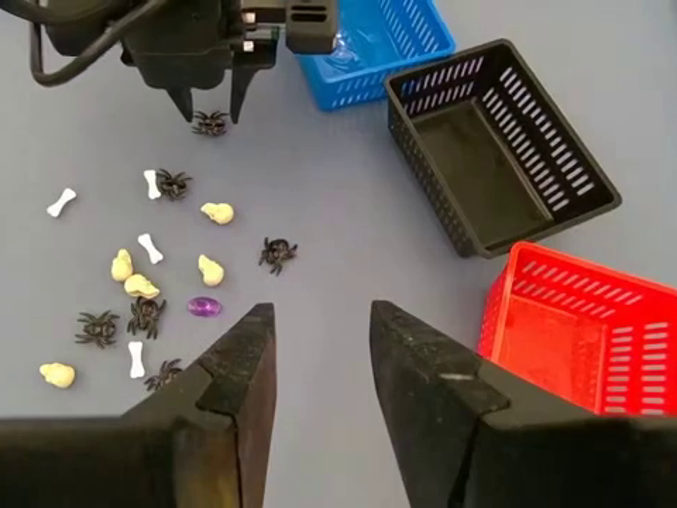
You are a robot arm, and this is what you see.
(1) Suppose the robot wants the red basket at pixel [586, 326] dead centre in its view. Should it rotate the camera left or right?
Solution: right
(2) If the image is split into two equal columns numbered 0 and 1 from the left, which holds the small purple trinket at pixel [203, 305], column 1 or column 0?
Solution: column 0
(3) Which side should I shove the red basket at pixel [586, 326] from, left or right, so it slides out of the frame across the closer side edge?
Solution: left
(4) If the small purple trinket at pixel [203, 305] were knocked straight sideways toward the farther of the photo's left and right edges, which edge would it head for, right or left?
Solution: right
